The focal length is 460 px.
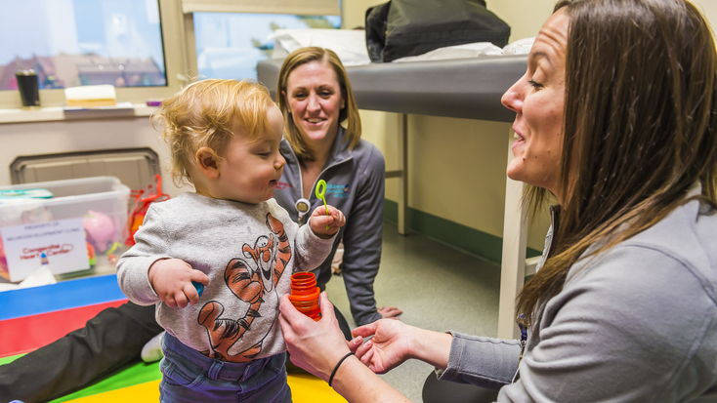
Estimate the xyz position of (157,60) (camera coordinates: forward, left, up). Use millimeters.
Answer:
(2736, 1182, 834)

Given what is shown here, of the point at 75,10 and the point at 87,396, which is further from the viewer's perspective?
the point at 75,10

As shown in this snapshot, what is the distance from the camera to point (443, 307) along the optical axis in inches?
69.9

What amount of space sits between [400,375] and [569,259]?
0.93 meters

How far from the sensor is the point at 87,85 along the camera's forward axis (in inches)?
103

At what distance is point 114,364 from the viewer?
1.31 meters

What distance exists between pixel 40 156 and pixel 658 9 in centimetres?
264

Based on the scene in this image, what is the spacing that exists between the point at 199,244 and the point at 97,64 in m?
2.36

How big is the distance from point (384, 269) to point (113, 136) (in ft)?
5.16

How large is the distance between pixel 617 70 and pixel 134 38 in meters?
2.76

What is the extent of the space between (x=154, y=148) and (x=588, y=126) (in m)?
2.42

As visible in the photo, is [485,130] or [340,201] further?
[485,130]

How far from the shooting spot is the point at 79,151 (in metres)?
2.39

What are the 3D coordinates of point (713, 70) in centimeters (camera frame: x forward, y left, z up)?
(52, -39, 15)

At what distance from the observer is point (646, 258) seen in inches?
18.3

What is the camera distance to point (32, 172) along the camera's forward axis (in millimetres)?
2281

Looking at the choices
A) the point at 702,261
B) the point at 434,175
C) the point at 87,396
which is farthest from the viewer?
the point at 434,175

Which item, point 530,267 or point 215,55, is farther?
point 215,55

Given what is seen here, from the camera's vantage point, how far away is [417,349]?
845 mm

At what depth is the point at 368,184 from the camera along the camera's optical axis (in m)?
1.54

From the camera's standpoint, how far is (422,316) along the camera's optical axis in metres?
1.71

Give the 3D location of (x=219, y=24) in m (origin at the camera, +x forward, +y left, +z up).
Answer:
(2.84, 0.85, 1.08)

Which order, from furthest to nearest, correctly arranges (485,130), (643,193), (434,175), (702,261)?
(434,175) > (485,130) > (643,193) > (702,261)
